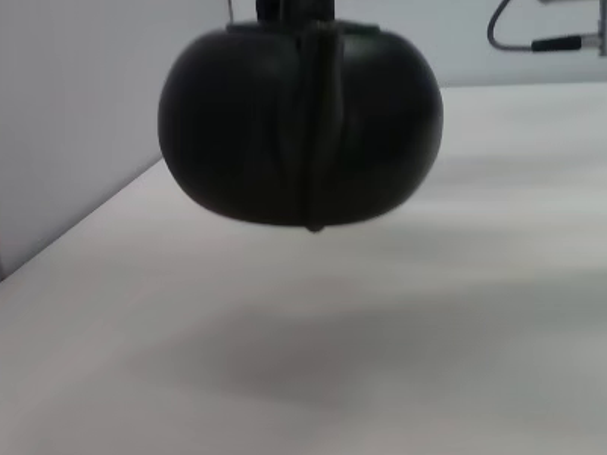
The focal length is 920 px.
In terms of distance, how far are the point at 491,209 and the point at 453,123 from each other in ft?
0.620

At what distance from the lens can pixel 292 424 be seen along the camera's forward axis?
0.430 metres

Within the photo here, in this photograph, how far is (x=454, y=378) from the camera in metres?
0.450

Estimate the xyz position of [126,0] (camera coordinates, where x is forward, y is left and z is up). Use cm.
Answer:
(74.7, 14.3, 18.4)

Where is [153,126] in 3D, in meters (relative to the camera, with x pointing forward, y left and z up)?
(0.800, 0.130, 0.089)

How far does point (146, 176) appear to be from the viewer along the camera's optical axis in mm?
779

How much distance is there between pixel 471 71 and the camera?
0.892 m

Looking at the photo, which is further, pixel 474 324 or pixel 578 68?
pixel 578 68

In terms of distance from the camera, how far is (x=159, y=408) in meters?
0.454

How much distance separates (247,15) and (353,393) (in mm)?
565

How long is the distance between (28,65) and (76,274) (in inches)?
5.94

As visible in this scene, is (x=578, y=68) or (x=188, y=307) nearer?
(x=188, y=307)

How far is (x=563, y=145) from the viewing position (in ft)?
2.360

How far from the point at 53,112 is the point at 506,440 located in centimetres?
41.5

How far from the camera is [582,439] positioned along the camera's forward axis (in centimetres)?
39.9

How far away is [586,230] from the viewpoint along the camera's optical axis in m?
0.581

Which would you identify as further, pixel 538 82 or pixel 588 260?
pixel 538 82
